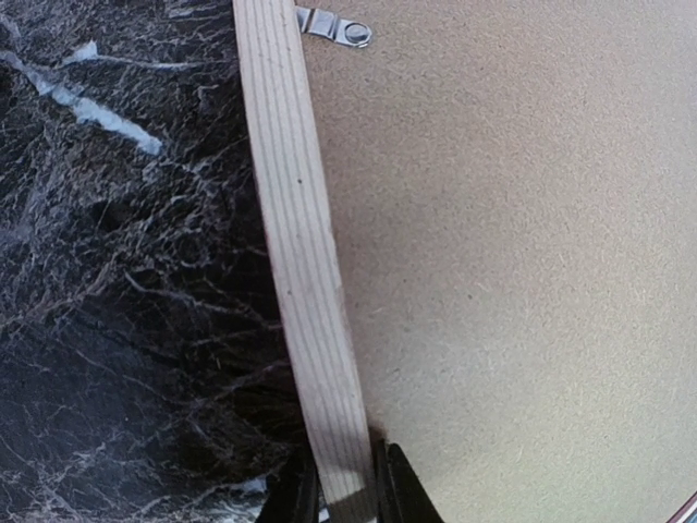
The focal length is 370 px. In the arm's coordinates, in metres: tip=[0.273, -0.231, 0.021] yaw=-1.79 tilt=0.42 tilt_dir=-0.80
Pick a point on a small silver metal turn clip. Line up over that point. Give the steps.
Small silver metal turn clip: at (325, 24)
Spot straight below the gripper: (347, 461)
Error right in the picture ~ -0.003 m
Error up in the picture ~ 0.119 m
Picture right, in the arm's axes = (cos(yaw), sin(yaw)) = (cos(-1.79), sin(-1.79)) = (-0.217, -0.976)
Picture up, in the arm's axes = (-sin(yaw), cos(yaw)) = (0.976, -0.217)
Move = error right * picture right + error up * picture up = -0.003 * (-0.217, -0.976) + 0.119 * (0.976, -0.217) = (0.117, -0.023) m
New position = tip + move = (0.273, -0.231) + (0.117, -0.023) = (0.390, -0.254) m
Length of the move = sqrt(0.117**2 + (-0.023)**2) = 0.119 m
Already lined up (within 0.02 m)? 0.119 >= 0.02, so no
